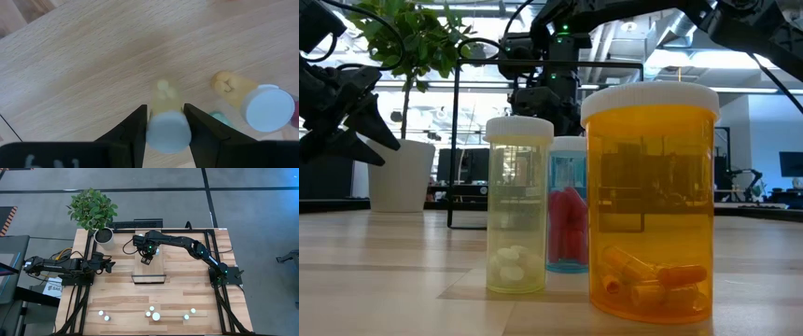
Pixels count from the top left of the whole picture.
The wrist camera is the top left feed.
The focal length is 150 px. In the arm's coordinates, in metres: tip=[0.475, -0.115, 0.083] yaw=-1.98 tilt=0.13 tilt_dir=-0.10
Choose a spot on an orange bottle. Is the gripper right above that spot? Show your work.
Orange bottle: at (268, 107)
Where the gripper would land: (166, 109)
Error right in the image ≈ 0.055 m
Error up in the image ≈ 0.011 m
Image right, in the arm's axes = (cos(yaw), sin(yaw)) = (cos(-1.98), sin(-1.98)) = (-0.398, -0.917)
Image up, in the arm's axes = (-sin(yaw), cos(yaw)) = (0.917, -0.398)
Move = error right × image right + error up × image up = 0.055 × (-0.398, -0.917) + 0.011 × (0.917, -0.398) = (-0.012, -0.055) m
Target = tip + move = (0.475, -0.115) + (-0.012, -0.055) = (0.463, -0.170) m
Distance to move = √((-0.012)² + (-0.055)²) = 0.056 m
Lined up (within 0.02 m)? 0.056 ≥ 0.02, so no
